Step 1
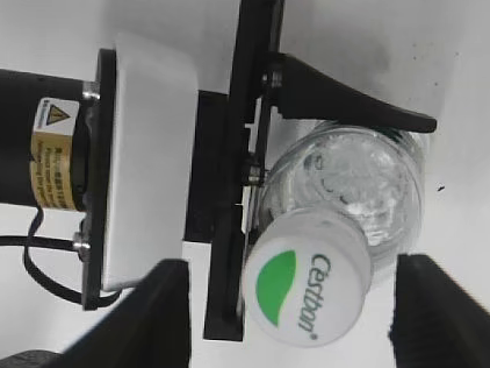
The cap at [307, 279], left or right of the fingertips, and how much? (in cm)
Right 0.4 cm

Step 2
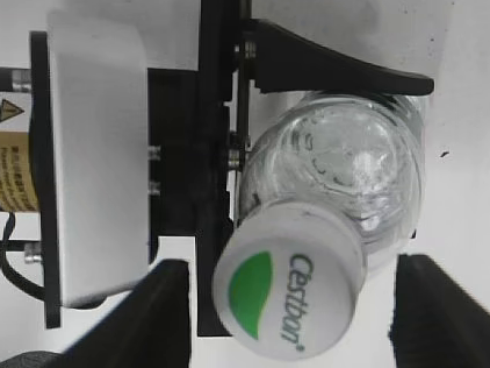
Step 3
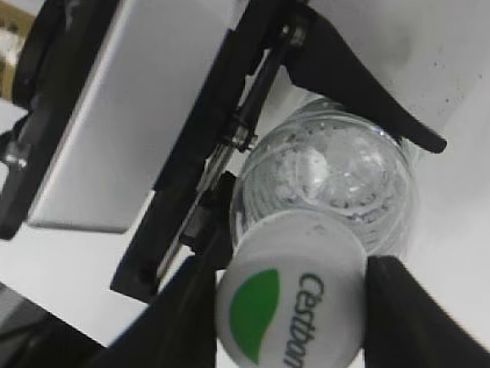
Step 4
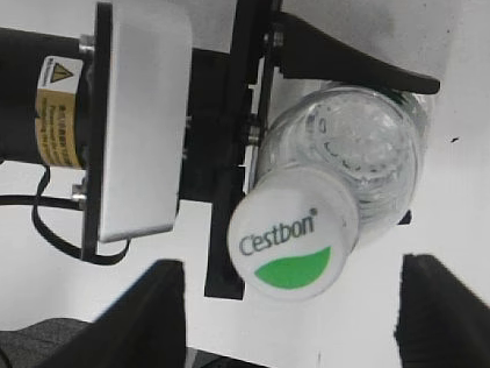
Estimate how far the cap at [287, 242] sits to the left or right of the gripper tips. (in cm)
Left 0.1 cm

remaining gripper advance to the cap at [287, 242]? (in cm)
2.3 cm

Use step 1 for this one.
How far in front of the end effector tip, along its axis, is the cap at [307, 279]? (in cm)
1.7 cm

